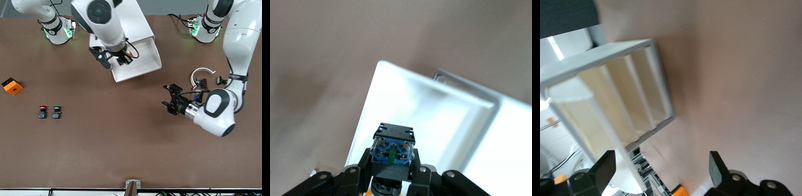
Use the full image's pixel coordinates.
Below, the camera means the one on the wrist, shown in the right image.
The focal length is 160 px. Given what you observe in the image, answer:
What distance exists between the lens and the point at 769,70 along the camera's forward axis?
0.772 ft

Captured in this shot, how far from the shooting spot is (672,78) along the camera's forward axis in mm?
463

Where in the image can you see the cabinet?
(626, 98)

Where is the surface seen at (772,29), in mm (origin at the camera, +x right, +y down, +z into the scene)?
(132, -93, 207)

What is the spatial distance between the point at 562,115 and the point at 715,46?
35.2 cm

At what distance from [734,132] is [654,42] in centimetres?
31.5

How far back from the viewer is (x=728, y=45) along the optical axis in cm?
27.0

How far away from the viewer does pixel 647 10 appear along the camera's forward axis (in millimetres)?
404

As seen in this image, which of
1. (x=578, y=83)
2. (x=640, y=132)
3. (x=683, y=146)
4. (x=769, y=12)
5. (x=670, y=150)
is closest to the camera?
(x=769, y=12)

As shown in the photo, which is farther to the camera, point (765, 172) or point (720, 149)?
point (720, 149)

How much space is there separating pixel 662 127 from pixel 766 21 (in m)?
0.421

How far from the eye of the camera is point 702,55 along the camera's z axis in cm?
32.7

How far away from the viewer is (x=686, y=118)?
51.1 cm

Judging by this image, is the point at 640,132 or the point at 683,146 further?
the point at 683,146

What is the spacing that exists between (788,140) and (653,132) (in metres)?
0.369

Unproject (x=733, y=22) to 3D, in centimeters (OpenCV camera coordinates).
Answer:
(9.5, -11.9, 24.3)

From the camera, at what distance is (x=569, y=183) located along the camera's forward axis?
0.099 meters

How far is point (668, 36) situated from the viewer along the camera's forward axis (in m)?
0.387
